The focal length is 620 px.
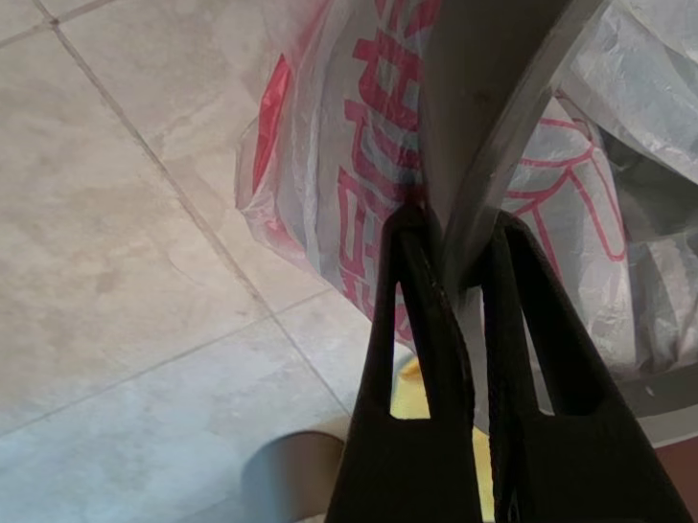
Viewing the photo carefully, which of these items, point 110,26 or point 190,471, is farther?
point 190,471

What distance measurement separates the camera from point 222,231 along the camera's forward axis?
1.600 ft

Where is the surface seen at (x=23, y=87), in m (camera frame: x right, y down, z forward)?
(-0.183, -0.099, 0.369)

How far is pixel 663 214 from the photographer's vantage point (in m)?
0.202

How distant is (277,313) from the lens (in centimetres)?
57.1

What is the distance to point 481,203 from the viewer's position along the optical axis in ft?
0.331

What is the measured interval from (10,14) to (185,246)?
0.195m

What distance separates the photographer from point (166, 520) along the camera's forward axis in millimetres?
788

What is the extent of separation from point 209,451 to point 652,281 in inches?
23.44

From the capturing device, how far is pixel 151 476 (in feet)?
2.316

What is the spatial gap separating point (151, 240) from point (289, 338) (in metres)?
0.179

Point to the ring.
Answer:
(505, 46)

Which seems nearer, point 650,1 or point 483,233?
point 483,233

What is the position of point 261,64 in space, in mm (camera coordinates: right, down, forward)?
(-55, -126, 401)

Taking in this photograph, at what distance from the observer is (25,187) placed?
16.31 inches

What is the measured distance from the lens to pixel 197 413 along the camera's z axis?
644 millimetres

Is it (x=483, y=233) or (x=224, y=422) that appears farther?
(x=224, y=422)
